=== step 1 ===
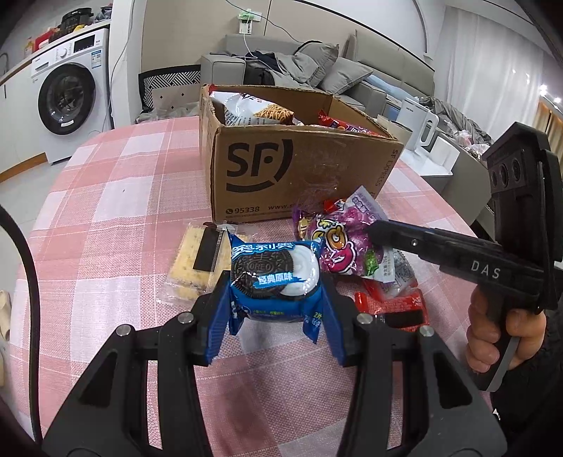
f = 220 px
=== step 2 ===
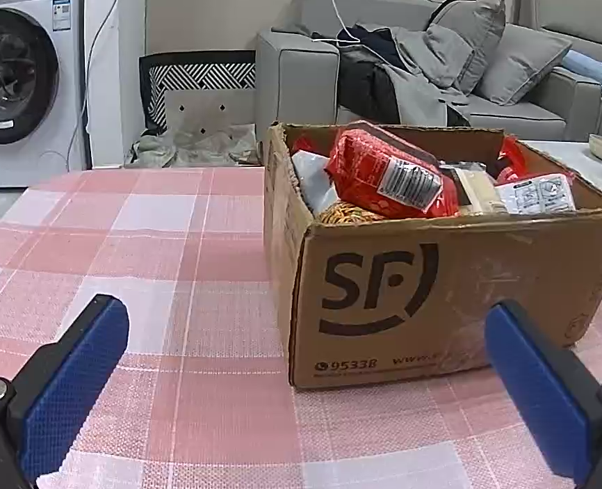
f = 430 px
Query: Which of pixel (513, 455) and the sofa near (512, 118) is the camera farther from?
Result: The sofa near (512, 118)
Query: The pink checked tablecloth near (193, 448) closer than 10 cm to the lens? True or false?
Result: False
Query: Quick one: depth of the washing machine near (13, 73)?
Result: 159.1 cm
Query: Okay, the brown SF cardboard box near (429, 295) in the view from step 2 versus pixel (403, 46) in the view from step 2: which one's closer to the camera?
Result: The brown SF cardboard box near (429, 295) in the view from step 2
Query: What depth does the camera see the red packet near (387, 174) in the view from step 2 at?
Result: 25.6 cm
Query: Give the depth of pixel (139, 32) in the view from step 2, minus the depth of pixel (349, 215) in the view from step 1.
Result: 184.1 cm
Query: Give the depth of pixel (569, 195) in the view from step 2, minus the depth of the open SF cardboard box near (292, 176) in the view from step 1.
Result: 4.3 cm
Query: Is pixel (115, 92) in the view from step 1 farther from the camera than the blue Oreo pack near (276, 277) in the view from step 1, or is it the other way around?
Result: Pixel (115, 92) in the view from step 1
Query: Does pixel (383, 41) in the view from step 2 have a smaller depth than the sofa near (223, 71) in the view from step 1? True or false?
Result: False
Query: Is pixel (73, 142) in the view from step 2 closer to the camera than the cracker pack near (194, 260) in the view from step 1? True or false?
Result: False
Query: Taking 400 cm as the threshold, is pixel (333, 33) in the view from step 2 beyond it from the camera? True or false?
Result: False
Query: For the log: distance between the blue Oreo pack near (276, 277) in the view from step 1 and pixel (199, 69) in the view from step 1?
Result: 258.7 cm
